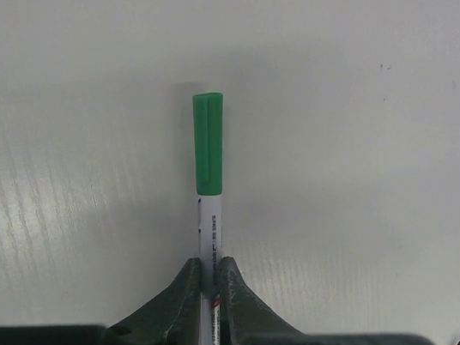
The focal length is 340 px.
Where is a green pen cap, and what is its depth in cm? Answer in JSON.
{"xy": [208, 142], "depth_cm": 12.9}
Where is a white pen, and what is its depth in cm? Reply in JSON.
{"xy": [209, 223], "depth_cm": 13.7}
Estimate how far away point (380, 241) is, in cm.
18.2
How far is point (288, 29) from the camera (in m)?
0.151
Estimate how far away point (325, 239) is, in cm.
17.1
